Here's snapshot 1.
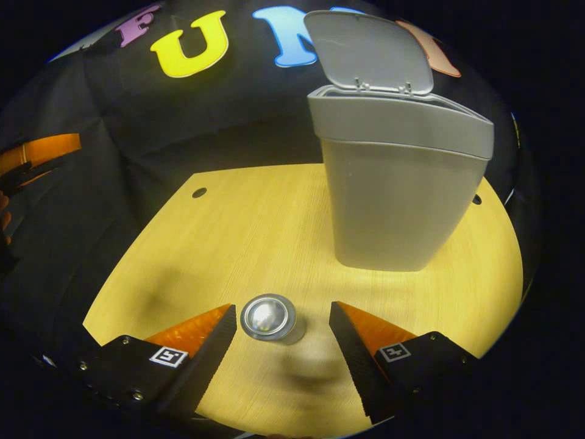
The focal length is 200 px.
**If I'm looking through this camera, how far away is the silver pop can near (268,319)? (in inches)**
6.0 inches

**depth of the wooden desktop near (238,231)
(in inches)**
15.4 inches

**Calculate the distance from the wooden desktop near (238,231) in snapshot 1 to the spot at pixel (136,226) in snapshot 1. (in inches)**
28.5 inches

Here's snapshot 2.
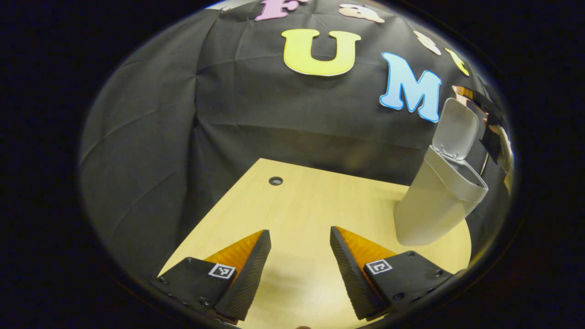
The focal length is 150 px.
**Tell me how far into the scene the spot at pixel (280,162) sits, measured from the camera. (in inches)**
25.1 inches

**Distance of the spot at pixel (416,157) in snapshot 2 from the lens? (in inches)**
17.9 inches

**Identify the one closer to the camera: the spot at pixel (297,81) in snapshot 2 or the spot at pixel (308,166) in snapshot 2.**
the spot at pixel (297,81) in snapshot 2

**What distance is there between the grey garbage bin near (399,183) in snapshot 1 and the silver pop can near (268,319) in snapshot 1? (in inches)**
7.1 inches

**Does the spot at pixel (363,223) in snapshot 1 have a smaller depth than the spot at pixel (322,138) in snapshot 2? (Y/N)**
Y

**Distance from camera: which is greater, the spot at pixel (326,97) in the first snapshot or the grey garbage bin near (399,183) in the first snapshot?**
the grey garbage bin near (399,183) in the first snapshot

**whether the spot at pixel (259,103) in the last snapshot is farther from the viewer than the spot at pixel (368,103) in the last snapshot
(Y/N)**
Y

